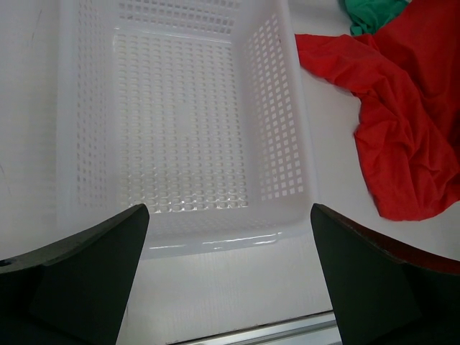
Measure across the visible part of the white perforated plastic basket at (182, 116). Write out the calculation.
Actual size ~ 26.2 cm
Edges: (57, 128), (307, 128)
Size in pixels = 307 - 57 = 250 px
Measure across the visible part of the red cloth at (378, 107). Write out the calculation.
Actual size ~ 33.2 cm
Edges: (378, 31), (378, 210)
Size in pixels = 210 - 31 = 179 px
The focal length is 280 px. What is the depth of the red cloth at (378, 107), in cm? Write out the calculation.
Depth = focal length * actual size / size in pixels = 280 * 33.2 / 179 = 51.9 cm
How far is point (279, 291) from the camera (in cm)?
39.1
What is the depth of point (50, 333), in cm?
7.3
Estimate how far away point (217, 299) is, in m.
0.362
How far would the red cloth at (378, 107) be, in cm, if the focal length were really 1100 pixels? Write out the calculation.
Depth = focal length * actual size / size in pixels = 1100 * 33.2 / 179 = 204.0 cm
